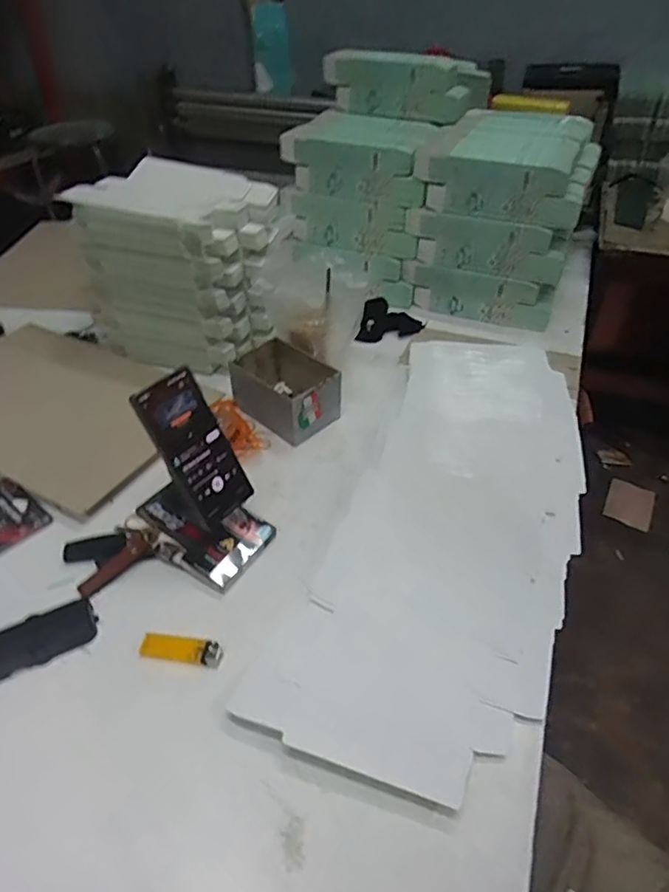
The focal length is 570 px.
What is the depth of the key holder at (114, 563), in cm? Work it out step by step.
Edge pixels: (79, 596), (175, 544)
Real span parallel to the image plane ≈ 12.5 cm
Span in the image = sqrt((175 - 79)^2 + (596 - 544)^2) = 109 px
Distance = focal length * real span / span in the image = 570 * 12.5 / 109 = 65.4 cm
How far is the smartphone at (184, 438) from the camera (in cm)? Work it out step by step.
Edge pixels: (156, 381), (230, 514)
Real span parallel to the image plane ≈ 16.3 cm
Span in the image = sqrt((230 - 156)^2 + (514 - 381)^2) = 152 px
Distance = focal length * real span / span in the image = 570 * 16.3 / 152 = 61.1 cm
